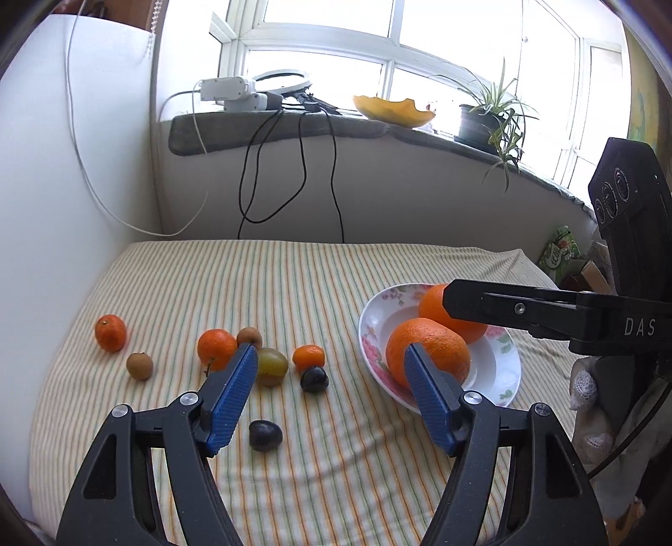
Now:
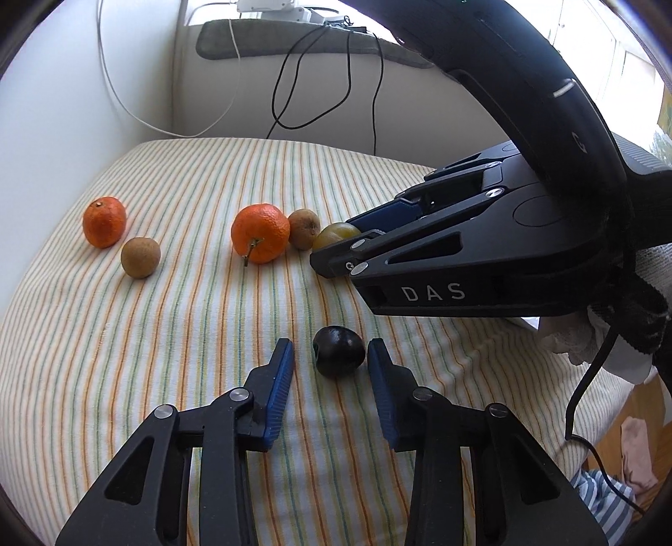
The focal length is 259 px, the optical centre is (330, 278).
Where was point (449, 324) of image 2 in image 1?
[360, 412]
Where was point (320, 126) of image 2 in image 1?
[284, 215]
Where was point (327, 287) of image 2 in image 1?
[264, 392]
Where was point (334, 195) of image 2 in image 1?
[282, 301]
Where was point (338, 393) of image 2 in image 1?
[264, 460]
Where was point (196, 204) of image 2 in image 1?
[176, 318]
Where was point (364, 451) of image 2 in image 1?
[278, 497]
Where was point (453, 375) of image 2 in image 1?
[354, 452]
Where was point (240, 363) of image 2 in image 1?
hidden
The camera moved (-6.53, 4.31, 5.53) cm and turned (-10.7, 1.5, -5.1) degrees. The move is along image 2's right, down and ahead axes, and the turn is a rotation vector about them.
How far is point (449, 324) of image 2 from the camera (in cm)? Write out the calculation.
Same point in image 1: (360, 412)
Lens distortion: too large to triangulate
Estimated depth ≈ 15.2 cm
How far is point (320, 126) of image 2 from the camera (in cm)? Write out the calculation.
Same point in image 1: (284, 215)
Lens distortion: too large to triangulate
Estimated depth ≈ 39.9 cm
